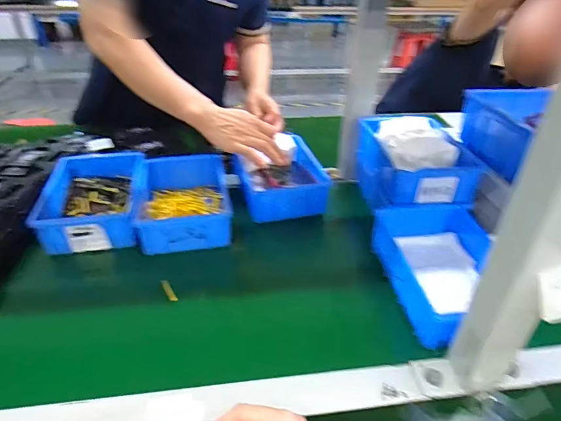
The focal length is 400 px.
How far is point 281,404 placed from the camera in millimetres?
391

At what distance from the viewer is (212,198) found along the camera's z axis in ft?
2.327

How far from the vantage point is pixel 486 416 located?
1.270 ft

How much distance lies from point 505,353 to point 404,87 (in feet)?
3.506

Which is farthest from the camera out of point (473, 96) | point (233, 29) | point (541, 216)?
point (233, 29)

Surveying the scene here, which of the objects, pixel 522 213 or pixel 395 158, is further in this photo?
pixel 395 158

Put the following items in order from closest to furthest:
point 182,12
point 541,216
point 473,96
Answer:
point 541,216, point 473,96, point 182,12

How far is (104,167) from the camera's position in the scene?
0.717m

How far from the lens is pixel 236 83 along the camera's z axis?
1060 millimetres

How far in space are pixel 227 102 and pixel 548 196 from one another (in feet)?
2.975

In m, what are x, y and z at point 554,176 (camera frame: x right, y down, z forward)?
(0.192, -0.024, 0.282)

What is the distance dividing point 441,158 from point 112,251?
512mm

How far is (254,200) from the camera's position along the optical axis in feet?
2.145

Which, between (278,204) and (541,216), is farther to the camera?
(278,204)

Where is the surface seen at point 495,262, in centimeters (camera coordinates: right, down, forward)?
(18.6, 4.5, 34.8)

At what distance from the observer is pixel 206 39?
2.821 ft

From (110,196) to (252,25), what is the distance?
0.528 metres

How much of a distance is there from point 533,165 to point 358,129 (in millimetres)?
435

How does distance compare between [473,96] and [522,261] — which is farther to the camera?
[473,96]

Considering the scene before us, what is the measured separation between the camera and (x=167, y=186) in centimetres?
70.7

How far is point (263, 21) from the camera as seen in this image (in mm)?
958

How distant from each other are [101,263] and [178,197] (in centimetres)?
15.8

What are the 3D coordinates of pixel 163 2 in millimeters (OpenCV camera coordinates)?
(-225, -399, 772)
